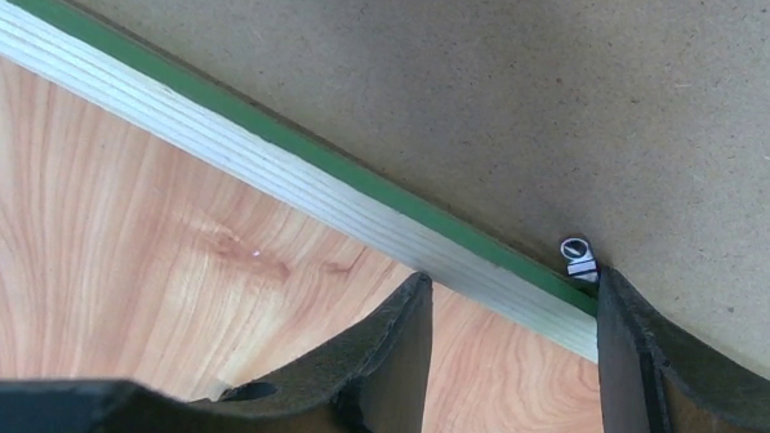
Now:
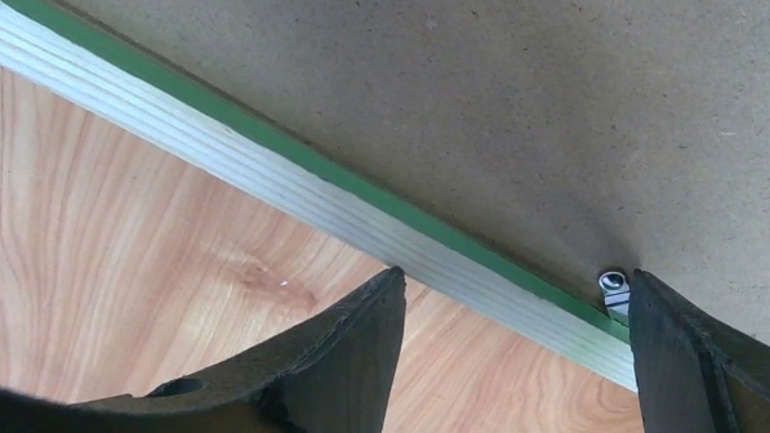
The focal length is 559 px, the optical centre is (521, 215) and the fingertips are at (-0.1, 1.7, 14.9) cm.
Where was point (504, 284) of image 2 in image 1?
[461, 252]
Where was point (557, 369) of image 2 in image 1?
[535, 346]
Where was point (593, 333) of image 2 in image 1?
[558, 305]
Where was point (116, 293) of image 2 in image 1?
[101, 262]
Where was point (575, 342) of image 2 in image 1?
[539, 314]
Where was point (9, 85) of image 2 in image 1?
out of view
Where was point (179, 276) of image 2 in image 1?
[157, 246]
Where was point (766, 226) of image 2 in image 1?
[734, 188]
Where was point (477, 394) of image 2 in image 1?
[457, 370]
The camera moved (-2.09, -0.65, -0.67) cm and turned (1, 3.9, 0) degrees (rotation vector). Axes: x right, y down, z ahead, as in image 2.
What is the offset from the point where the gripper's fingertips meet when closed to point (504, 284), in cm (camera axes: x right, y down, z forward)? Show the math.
Match in image 1: (461, 252)
Lens distortion: small
With the camera's turn undone = (461, 252) rotated by (-1, -3.9, 0) degrees = (422, 262)
Parallax in x = 422 - 504 = -82 px
Pixels from centre = 422 - 521 = -99 px
Depth = (focal length * move right - pixels from centre * move ahead) / parallax = (559 * (-2.09) - (-99) * (-0.67)) / (-82) = (-1168.31 - 66.33) / (-82) = -1234.64 / (-82) = 15.1 cm
Right of the camera = (x - centre x) * depth / focal length = (504 - 521) * 15.1 / 559 = -0.5 cm
Down from the camera = (y - centre y) * depth / focal length = (284 - 215) * 15.1 / 559 = 1.9 cm
From the fingertips = (right, down, depth) - fingertips = (-0.5, 1.9, 15.1) - (-0.1, 1.7, 14.9) = (-0.4, 0.2, 0.2) cm
Would the fingertips close on that exact spot? yes
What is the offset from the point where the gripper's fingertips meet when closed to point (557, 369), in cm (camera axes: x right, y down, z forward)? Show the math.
Match in image 1: (535, 346)
Lens distortion: small
With the camera's turn undone = (535, 346) rotated by (-1, -3.9, 0) degrees = (497, 356)
Parallax in x = 497 - 557 = -60 px
Pixels from centre = 497 - 521 = -24 px
Depth = (focal length * move right - pixels from centre * move ahead) / parallax = (559 * (-2.09) - (-24) * (-0.67)) / (-60) = (-1168.31 - 16.08) / (-60) = -1184.39 / (-60) = 19.7 cm
Right of the camera = (x - centre x) * depth / focal length = (557 - 521) * 19.7 / 559 = 1.3 cm
Down from the camera = (y - centre y) * depth / focal length = (369 - 215) * 19.7 / 559 = 5.4 cm
From the fingertips = (right, down, depth) - fingertips = (1.3, 5.4, 19.7) - (-0.1, 1.7, 14.9) = (1.4, 3.7, 4.8) cm
Would the fingertips close on that exact spot? no
